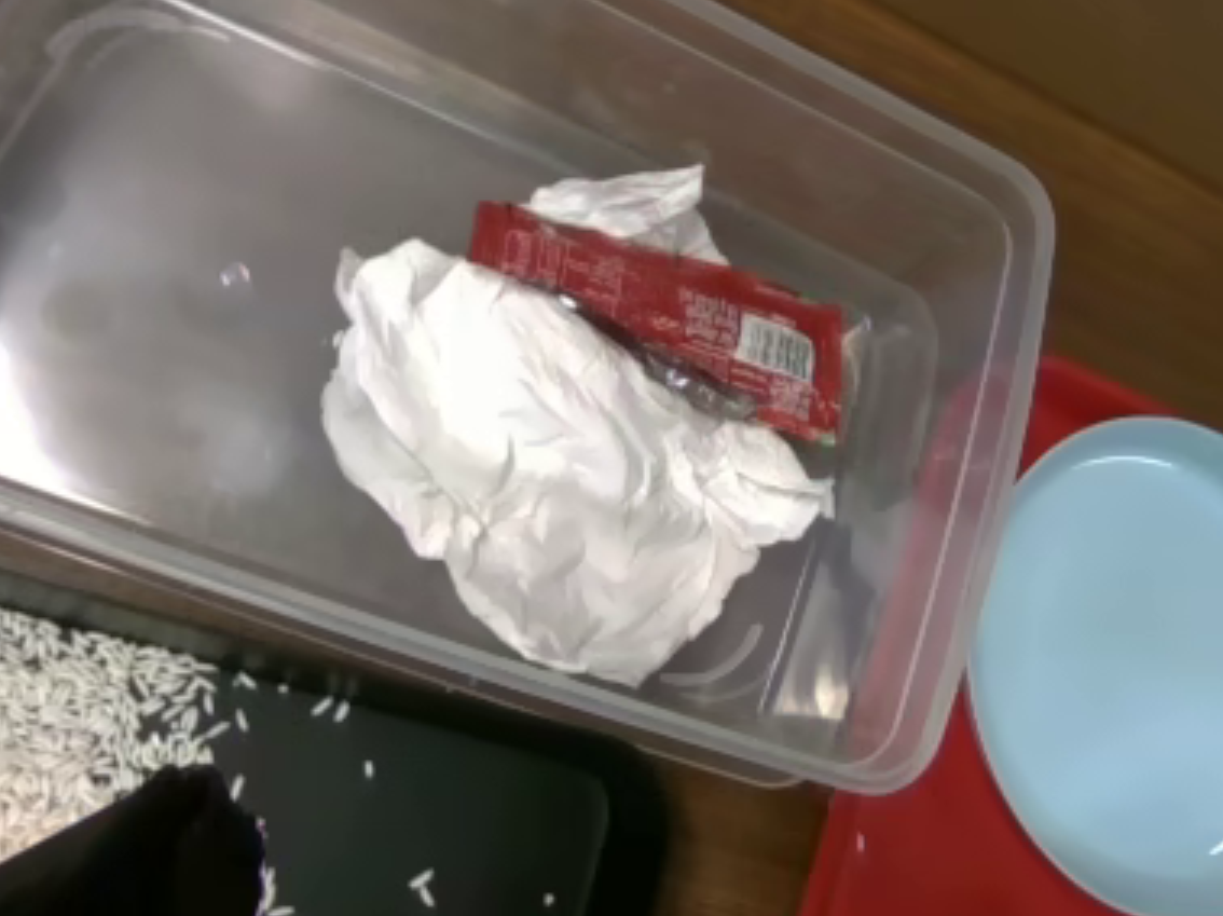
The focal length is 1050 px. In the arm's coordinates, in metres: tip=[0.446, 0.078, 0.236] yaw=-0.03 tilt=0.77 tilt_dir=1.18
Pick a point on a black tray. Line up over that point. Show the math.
Black tray: at (509, 801)
Where the gripper would land: (494, 752)
Offset right in the picture ≈ 0.005 m
Offset up in the picture ≈ -0.014 m
Picture right, in the arm's axes = (cos(yaw), sin(yaw)) = (cos(-0.03), sin(-0.03)) = (1.000, -0.030)
Picture up, in the arm's axes = (-sin(yaw), cos(yaw)) = (0.030, 1.000)
Move = offset right × picture right + offset up × picture up = 0.005 × (1.000, -0.030) + (-0.014) × (0.030, 1.000) = (0.005, -0.014) m
Target = tip + move = (0.446, 0.078) + (0.005, -0.014) = (0.451, 0.064) m
Length of the move = √(0.005² + (-0.014)²) = 0.015 m
Lined up already (within 0.02 m)? 0.015 < 0.02, so yes
